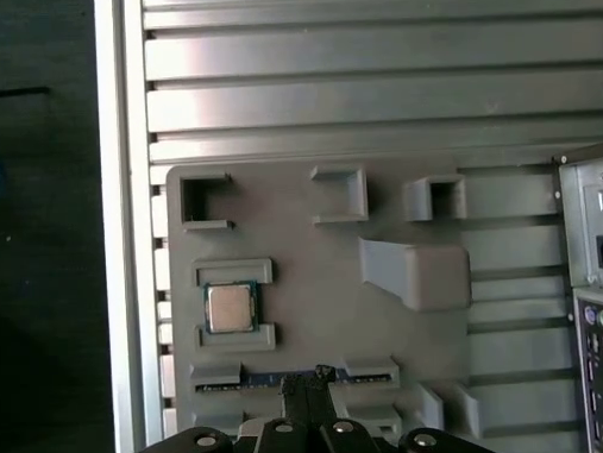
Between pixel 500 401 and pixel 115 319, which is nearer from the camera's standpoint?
pixel 115 319

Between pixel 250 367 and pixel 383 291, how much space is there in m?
0.114

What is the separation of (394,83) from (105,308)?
3.413ft

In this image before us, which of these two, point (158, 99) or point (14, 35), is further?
point (14, 35)

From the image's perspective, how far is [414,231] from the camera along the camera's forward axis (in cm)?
35.8

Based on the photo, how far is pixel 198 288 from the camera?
346 mm

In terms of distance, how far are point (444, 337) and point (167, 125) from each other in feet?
0.864

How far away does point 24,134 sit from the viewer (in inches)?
46.01

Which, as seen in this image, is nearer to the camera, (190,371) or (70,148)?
(190,371)

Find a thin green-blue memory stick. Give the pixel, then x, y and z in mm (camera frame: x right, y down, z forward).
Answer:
(262, 379), at (-29, 111, 343)

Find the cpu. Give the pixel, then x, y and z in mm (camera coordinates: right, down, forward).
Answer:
(231, 308), at (-50, 58, 335)

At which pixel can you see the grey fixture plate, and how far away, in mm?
(290, 226), 352 mm

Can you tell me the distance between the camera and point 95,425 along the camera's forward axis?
3.882 ft

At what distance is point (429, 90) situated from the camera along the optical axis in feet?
1.205

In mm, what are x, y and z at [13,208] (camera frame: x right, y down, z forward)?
(-740, -45, 1165)

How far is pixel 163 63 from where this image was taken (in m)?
0.351

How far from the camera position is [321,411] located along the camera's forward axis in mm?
139

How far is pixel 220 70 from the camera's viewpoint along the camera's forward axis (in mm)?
355

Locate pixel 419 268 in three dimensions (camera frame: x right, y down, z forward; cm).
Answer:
(5.3, 1.9, 21.6)

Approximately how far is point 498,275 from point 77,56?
1186mm
